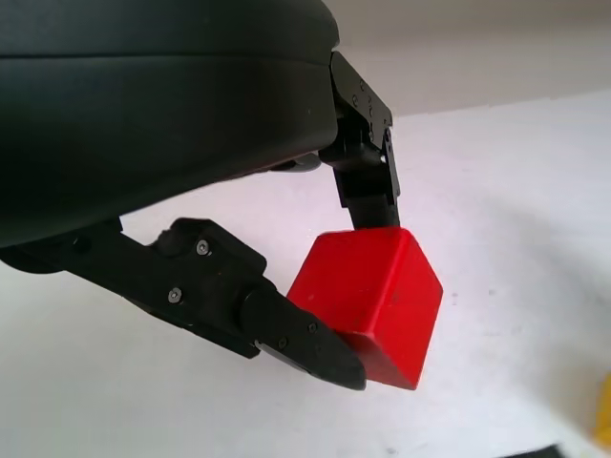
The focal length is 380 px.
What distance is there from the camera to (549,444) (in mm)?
208

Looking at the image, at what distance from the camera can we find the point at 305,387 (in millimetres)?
220

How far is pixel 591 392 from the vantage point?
23.1cm

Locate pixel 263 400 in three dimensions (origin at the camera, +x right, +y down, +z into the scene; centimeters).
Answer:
(-2.4, 10.0, 21.3)

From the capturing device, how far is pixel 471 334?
256 millimetres

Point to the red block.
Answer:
[372, 301]

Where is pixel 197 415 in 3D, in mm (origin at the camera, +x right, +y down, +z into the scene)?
(-59, 105, 205)

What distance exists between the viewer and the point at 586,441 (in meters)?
0.210

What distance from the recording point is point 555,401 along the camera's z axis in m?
0.226

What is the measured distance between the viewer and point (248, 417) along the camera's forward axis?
20.6cm

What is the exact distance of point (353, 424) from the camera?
207 mm

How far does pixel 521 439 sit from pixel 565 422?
3.2 centimetres
